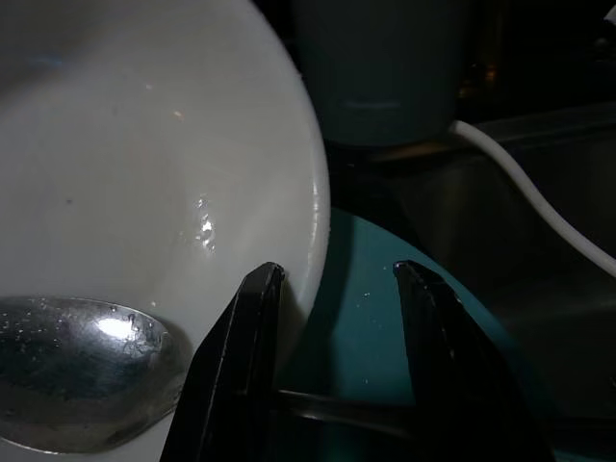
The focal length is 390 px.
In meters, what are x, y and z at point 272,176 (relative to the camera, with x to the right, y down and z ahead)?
(-0.012, -0.015, 0.120)

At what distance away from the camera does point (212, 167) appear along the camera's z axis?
0.13m

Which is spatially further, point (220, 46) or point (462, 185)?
point (462, 185)

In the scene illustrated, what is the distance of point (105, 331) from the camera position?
11.1 cm

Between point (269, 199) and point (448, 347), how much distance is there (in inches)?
2.69

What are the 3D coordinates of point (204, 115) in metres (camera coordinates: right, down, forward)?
(-0.036, -0.037, 0.129)

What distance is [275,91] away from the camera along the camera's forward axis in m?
0.11

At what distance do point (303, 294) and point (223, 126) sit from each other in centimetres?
6.2

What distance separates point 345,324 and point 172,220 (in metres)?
0.07

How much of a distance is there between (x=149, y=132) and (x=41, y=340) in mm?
72

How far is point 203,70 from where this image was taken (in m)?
0.12

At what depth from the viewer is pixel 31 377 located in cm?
10.7

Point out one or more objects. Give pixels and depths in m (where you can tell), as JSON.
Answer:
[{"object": "bowl", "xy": [145, 173], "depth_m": 0.133}, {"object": "utensil handle", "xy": [337, 409], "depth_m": 0.095}, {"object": "teal plate", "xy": [385, 318]}]

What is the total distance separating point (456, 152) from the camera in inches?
12.23

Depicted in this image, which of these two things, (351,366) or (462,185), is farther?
(462,185)

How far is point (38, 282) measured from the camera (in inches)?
4.79

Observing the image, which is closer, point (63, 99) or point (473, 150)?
point (63, 99)

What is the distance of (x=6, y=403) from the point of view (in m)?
0.10
